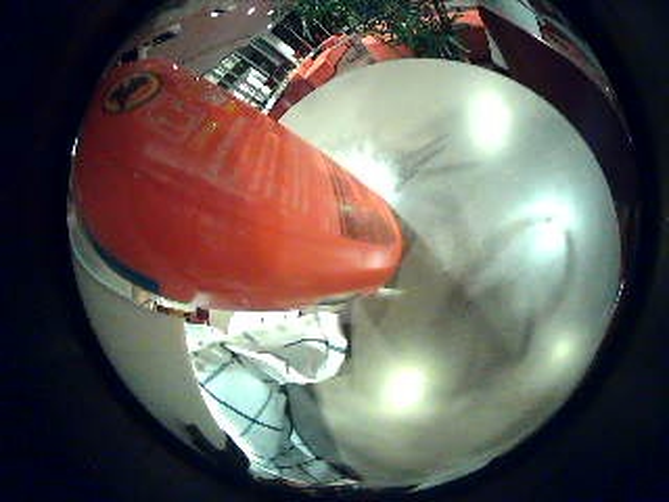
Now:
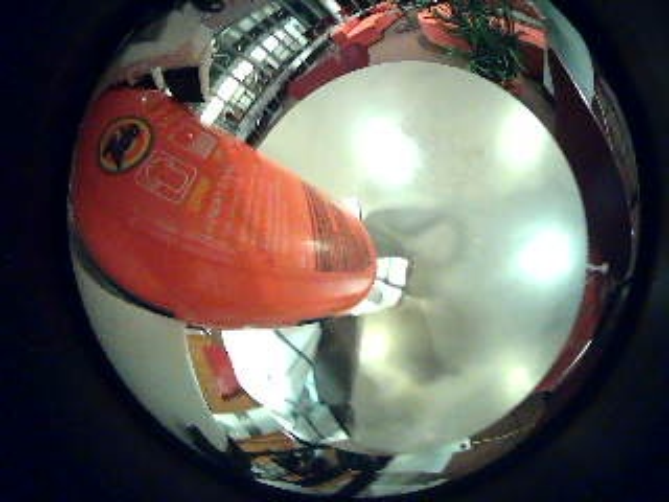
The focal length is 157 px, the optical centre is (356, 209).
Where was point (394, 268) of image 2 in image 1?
[329, 328]
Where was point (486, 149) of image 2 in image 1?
[427, 126]
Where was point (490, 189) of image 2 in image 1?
[446, 175]
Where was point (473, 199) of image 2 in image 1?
[425, 200]
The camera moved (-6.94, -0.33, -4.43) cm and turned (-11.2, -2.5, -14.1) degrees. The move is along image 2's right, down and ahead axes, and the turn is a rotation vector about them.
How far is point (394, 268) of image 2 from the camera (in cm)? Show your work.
Same point in image 1: (329, 328)
Lens distortion: too large to triangulate
Depth ≈ 15.1 cm
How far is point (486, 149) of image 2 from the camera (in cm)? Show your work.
Same point in image 1: (427, 126)
Lens distortion: too large to triangulate
Depth ≈ 14.3 cm
